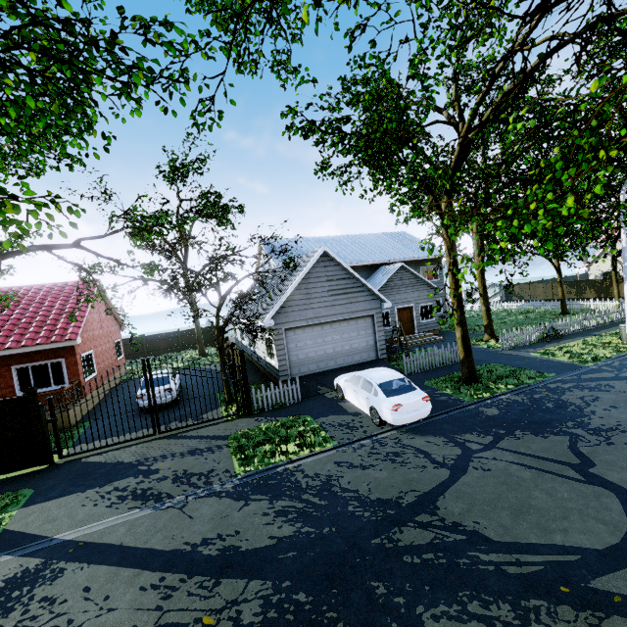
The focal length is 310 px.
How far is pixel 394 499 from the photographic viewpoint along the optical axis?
682 cm

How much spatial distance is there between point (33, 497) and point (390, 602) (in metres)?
9.68

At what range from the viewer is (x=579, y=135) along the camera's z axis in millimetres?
4297

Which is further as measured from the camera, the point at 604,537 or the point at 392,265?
the point at 392,265

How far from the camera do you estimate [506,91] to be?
11078mm

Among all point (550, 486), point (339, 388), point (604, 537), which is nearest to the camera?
point (604, 537)

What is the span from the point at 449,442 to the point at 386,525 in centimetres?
372

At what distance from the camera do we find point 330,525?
20.6 feet

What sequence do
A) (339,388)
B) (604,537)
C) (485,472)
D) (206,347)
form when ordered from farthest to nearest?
(206,347)
(339,388)
(485,472)
(604,537)

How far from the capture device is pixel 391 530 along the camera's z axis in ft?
19.5

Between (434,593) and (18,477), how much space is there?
12213 mm

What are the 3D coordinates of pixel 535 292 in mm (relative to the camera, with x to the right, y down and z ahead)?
(30325, -2879, 42844)

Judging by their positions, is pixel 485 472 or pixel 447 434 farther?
pixel 447 434

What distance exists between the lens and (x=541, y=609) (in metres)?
4.27

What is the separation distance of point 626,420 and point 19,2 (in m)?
14.4

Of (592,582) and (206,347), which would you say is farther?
(206,347)

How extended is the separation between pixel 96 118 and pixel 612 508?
11096mm

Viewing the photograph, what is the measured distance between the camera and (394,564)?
5.23 meters

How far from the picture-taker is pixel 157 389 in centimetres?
1425

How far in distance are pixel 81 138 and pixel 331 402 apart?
36.5ft

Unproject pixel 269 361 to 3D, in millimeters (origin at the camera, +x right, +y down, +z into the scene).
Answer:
(-2310, 2517, 16609)

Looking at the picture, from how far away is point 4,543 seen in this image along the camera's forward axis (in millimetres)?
7004

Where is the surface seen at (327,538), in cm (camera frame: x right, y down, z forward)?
(27, 428, 597)
